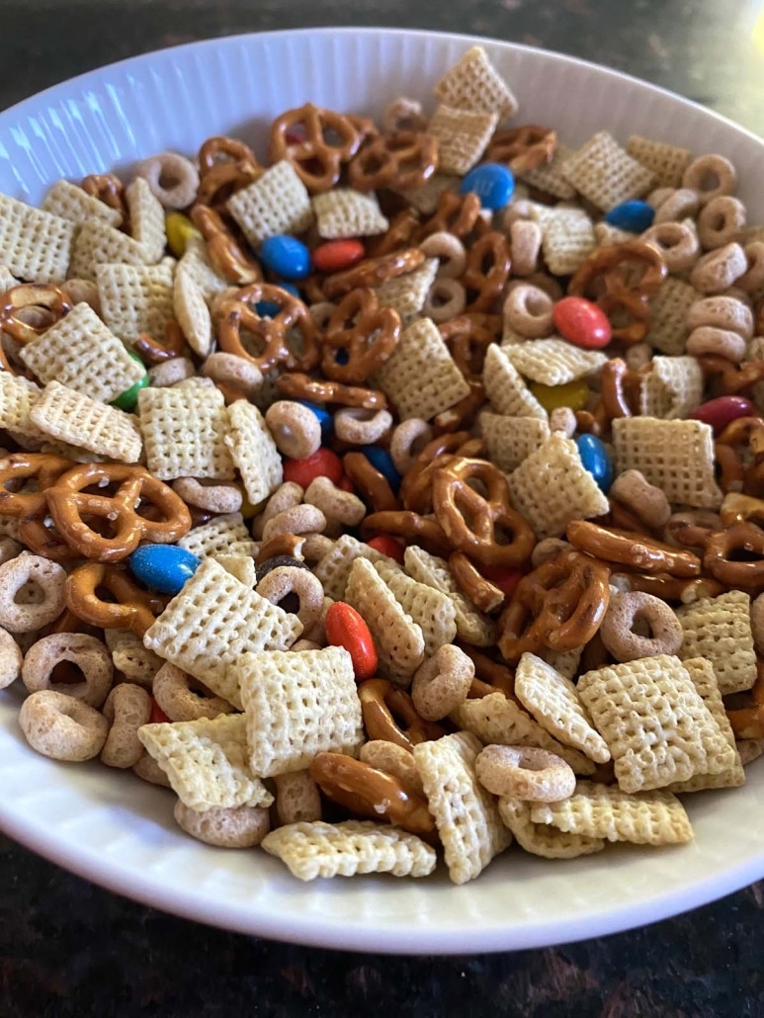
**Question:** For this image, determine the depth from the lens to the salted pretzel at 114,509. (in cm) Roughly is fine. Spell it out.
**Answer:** Twenty-one centimetres

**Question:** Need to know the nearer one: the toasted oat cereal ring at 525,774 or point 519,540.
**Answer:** The toasted oat cereal ring at 525,774

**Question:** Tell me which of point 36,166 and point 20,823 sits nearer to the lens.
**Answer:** Point 20,823

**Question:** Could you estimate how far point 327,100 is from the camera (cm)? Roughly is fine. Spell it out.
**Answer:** Twenty-eight centimetres

